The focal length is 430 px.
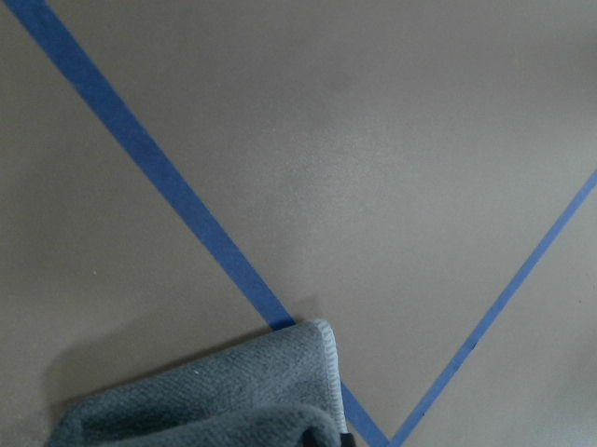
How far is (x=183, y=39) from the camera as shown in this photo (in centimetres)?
16.1

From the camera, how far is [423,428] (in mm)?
259

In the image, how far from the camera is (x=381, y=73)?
21.0 cm

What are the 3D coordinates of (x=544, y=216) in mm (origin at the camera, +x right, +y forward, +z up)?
(167, 294, 6)

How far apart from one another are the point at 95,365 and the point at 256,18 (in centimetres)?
14.8

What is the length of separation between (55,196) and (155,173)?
0.112 ft

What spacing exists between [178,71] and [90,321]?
3.86 inches

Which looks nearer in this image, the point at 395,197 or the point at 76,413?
the point at 76,413

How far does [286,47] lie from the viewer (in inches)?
7.20

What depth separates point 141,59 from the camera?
0.508 ft

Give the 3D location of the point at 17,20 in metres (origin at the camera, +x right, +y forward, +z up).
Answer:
(-0.088, 0.135, 0.065)

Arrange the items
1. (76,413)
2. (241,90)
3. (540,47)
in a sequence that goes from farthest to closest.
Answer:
(540,47) > (241,90) > (76,413)

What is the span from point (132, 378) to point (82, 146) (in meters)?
0.089

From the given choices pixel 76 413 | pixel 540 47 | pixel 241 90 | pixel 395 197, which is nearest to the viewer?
pixel 76 413

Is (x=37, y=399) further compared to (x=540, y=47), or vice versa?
(x=540, y=47)

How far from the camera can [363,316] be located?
223 millimetres

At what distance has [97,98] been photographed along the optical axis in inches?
5.88

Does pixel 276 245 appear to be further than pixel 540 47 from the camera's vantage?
No

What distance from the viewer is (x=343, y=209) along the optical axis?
20.9 cm

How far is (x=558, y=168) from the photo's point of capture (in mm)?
295

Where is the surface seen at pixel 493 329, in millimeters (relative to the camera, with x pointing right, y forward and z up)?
(127, 281, -68)

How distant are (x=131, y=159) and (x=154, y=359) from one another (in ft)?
0.257

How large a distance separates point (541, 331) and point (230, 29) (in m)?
0.290
